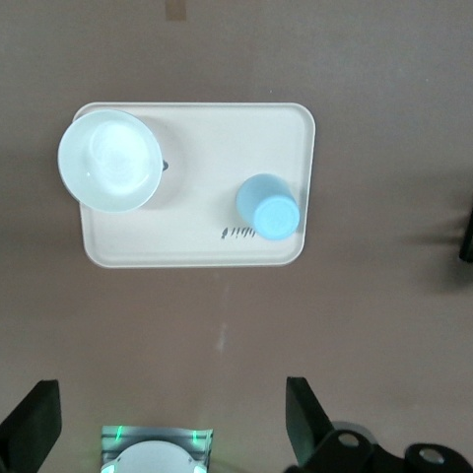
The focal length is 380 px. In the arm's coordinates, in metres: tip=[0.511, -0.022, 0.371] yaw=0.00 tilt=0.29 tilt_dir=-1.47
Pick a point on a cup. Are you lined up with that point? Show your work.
Cup: pixel (267, 206)
Spot straight below the gripper: (182, 186)
Gap right in the picture ≈ 0.098 m
Gap up in the picture ≈ -0.007 m
Picture right, in the arm's axes = (cos(yaw), sin(yaw)) = (cos(0.00), sin(0.00)) = (1.000, 0.000)
Picture up, in the arm's axes = (-sin(yaw), cos(yaw)) = (0.000, 1.000)
Move = gap right × picture right + gap up × picture up = 0.098 × (1.000, 0.000) + (-0.007) × (0.000, 1.000) = (0.098, -0.007) m
Goal = tip + move = (0.511, -0.022) + (0.098, -0.007) = (0.609, -0.029) m
Length of the move = √(0.098² + (-0.007)²) = 0.098 m
Lined up (within 0.02 m)? 0.098 ≥ 0.02, so no
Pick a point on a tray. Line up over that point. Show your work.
Tray: pixel (217, 145)
Spot straight below the gripper: (182, 186)
Gap right in the picture ≈ 0.048 m
Gap up in the picture ≈ 0.052 m
Picture right, in the arm's axes = (cos(yaw), sin(yaw)) = (cos(0.00), sin(0.00)) = (1.000, 0.000)
Picture up, in the arm's axes = (-sin(yaw), cos(yaw)) = (0.000, 1.000)
Move = gap right × picture right + gap up × picture up = 0.048 × (1.000, 0.000) + 0.052 × (0.000, 1.000) = (0.048, 0.052) m
Goal = tip + move = (0.511, -0.022) + (0.048, 0.052) = (0.559, 0.030) m
Length of the move = √(0.048² + 0.052²) = 0.071 m
Lined up before moving (within 0.02 m)? 0.071 ≥ 0.02, so no
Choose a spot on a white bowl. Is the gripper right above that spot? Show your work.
White bowl: pixel (109, 153)
Spot straight below the gripper: (182, 186)
Gap right in the picture ≈ -0.087 m
Gap up in the picture ≈ 0.049 m
Picture right, in the arm's axes = (cos(yaw), sin(yaw)) = (cos(0.00), sin(0.00)) = (1.000, 0.000)
Picture up, in the arm's axes = (-sin(yaw), cos(yaw)) = (0.000, 1.000)
Move = gap right × picture right + gap up × picture up = -0.087 × (1.000, 0.000) + 0.049 × (0.000, 1.000) = (-0.087, 0.049) m
Goal = tip + move = (0.511, -0.022) + (-0.087, 0.049) = (0.424, 0.027) m
Length of the move = √((-0.087)² + 0.049²) = 0.100 m
Lined up (within 0.02 m)? 0.100 ≥ 0.02, so no
